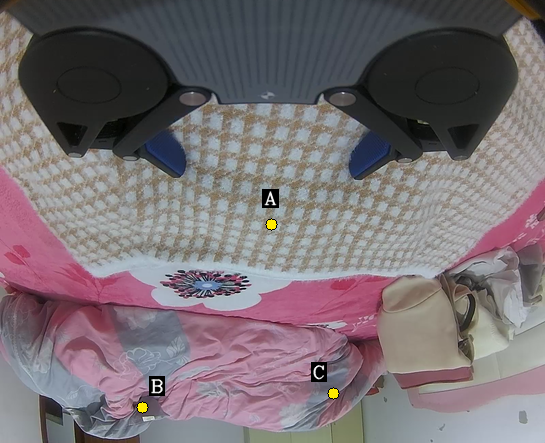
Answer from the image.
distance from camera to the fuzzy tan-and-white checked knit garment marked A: 161mm.
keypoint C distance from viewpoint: 804mm.
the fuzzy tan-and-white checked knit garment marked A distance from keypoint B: 784mm.
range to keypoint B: 573mm.
